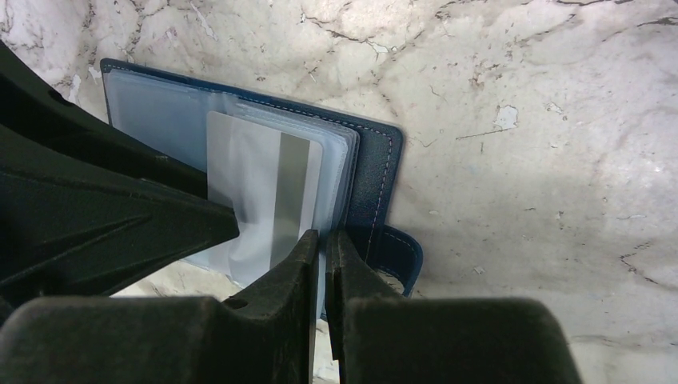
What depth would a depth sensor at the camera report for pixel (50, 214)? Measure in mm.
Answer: 113
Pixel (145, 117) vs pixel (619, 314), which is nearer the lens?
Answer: pixel (619, 314)
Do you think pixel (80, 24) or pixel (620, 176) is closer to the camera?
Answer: pixel (620, 176)
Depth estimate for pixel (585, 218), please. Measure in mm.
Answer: 112
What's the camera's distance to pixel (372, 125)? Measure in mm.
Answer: 132
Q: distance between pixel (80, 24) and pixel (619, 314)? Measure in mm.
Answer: 278
